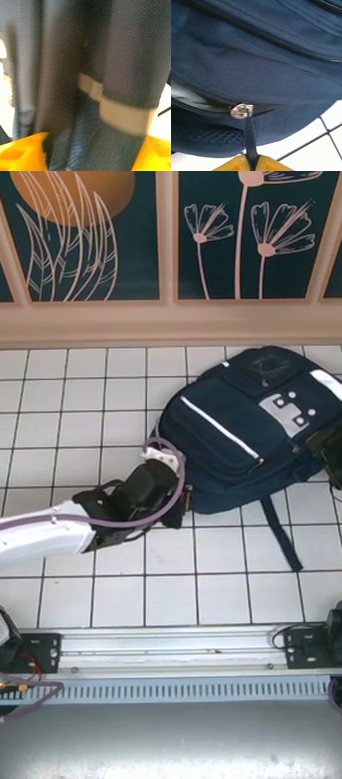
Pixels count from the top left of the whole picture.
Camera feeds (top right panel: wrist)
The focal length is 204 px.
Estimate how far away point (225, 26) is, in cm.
10.5
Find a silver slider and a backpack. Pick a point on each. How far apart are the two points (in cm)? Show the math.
Silver slider: at (241, 111), depth ≈ 11.2 cm
Backpack: at (239, 46), depth ≈ 10.8 cm
Gap across the image ≈ 3.5 cm
Depth gap = 11.2 - 10.8 = 0.4 cm
Total distance = √(gap across the image² + depth gap²) = √(3.5² + 0.4²) = 3.5 cm
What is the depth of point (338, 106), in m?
0.242
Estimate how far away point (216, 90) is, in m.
0.102
